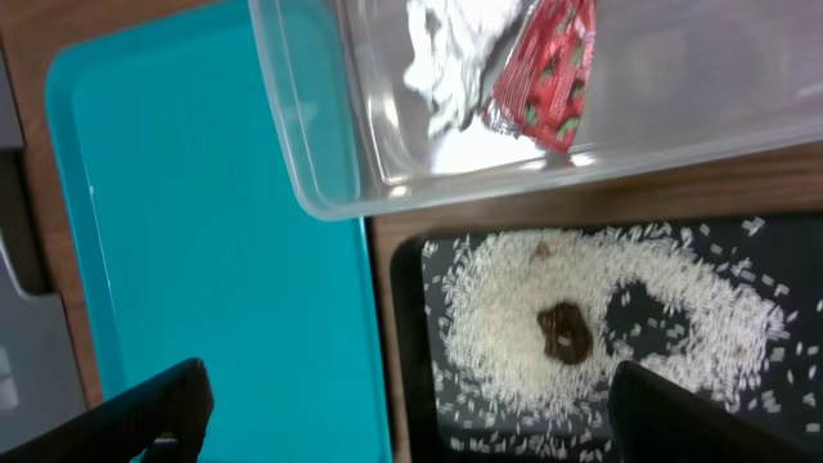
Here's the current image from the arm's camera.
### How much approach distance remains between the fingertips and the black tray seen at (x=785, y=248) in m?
0.14 m

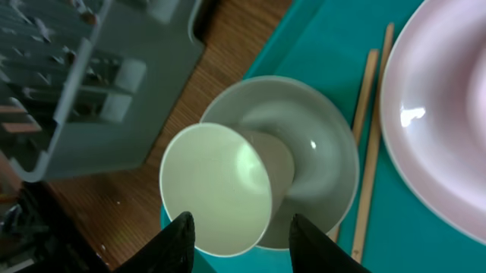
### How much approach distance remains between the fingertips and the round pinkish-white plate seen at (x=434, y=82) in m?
0.09 m

